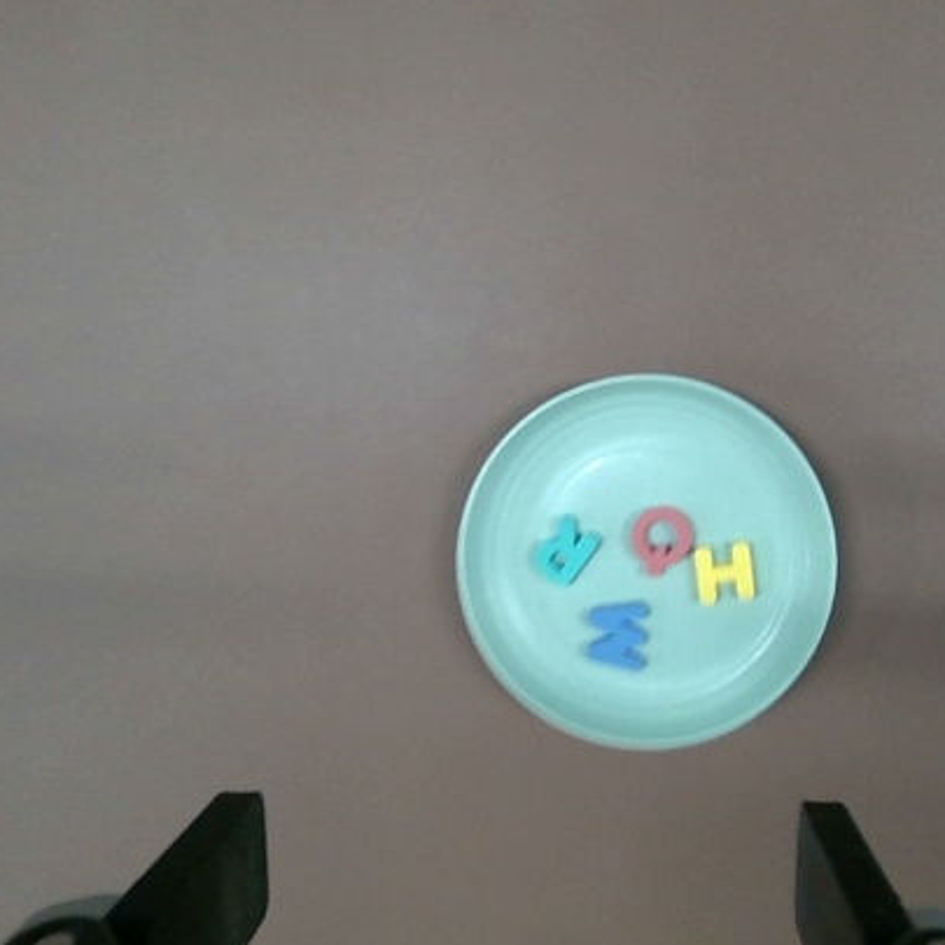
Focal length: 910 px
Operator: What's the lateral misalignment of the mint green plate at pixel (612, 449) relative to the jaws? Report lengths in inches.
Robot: right: 0.8
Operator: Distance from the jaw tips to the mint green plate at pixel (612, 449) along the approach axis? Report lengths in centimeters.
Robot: 33.2
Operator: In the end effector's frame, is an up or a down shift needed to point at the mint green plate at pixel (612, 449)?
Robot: up
